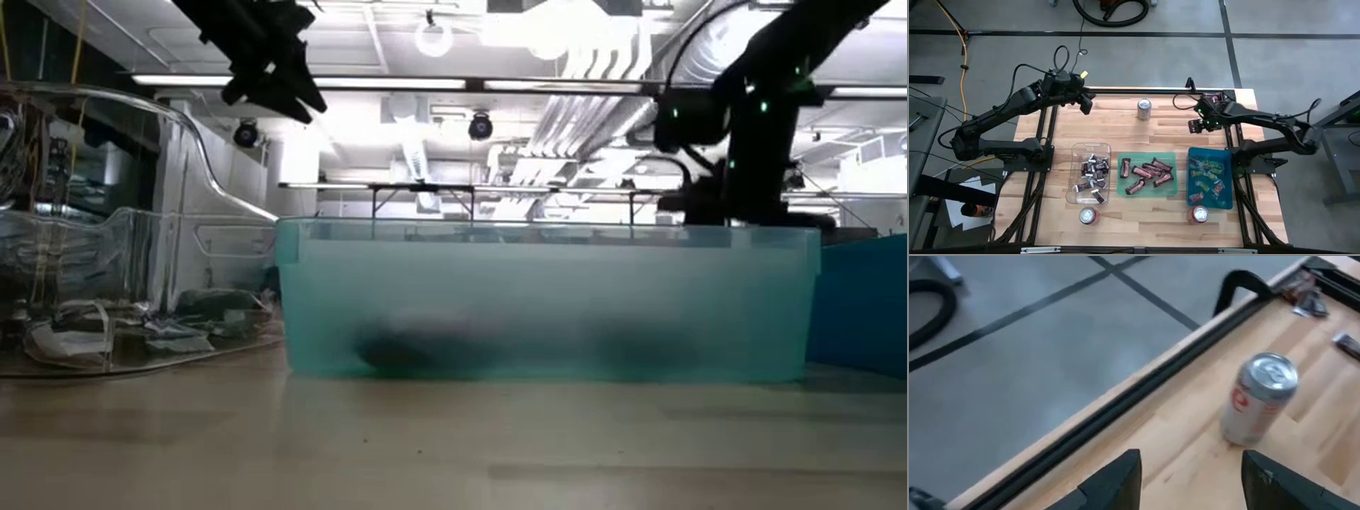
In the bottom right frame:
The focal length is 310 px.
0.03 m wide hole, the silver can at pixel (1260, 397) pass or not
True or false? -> false
